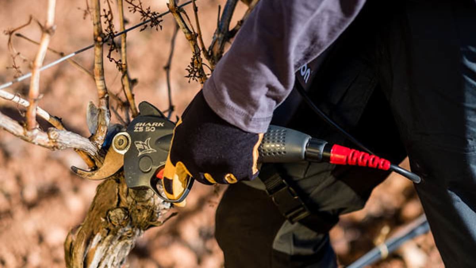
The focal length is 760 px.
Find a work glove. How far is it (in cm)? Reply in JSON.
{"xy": [208, 151], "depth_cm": 69.1}
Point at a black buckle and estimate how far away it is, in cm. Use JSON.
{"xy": [286, 199], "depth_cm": 84.0}
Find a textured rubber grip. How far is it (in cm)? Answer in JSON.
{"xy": [283, 145], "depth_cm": 72.8}
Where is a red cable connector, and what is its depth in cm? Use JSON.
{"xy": [356, 158], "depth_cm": 71.1}
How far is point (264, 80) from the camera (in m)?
0.643
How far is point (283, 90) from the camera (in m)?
0.658
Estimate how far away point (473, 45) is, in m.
0.656
